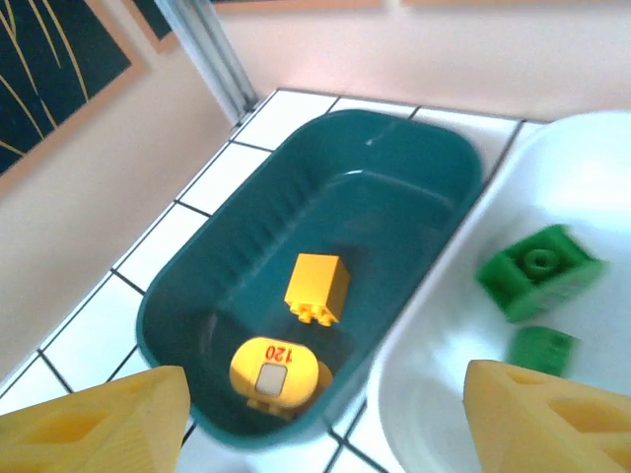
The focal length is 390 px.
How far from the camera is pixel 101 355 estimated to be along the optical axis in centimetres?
34.7

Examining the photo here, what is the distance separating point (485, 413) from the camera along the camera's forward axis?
8.2 centimetres

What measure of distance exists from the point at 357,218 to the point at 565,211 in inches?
6.06

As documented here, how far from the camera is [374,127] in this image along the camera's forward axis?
31.3cm

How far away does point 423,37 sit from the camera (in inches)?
13.00

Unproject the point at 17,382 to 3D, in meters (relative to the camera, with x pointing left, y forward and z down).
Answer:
(0.280, 0.362, 0.134)

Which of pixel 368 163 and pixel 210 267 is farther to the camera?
pixel 368 163

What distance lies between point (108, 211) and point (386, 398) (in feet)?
1.33

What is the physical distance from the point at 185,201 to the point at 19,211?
0.537ft

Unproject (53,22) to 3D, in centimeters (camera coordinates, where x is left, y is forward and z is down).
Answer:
(25.2, 37.2, -21.1)

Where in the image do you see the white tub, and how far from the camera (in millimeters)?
(434,345), 238 millimeters

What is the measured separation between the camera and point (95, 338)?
1.186ft

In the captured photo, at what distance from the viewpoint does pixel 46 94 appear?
385 millimetres

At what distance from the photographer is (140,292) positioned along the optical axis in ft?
1.24

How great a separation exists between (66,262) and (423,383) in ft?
1.35

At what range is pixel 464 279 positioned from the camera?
0.778ft

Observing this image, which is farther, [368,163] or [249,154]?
[249,154]

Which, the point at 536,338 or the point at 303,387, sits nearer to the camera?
the point at 536,338
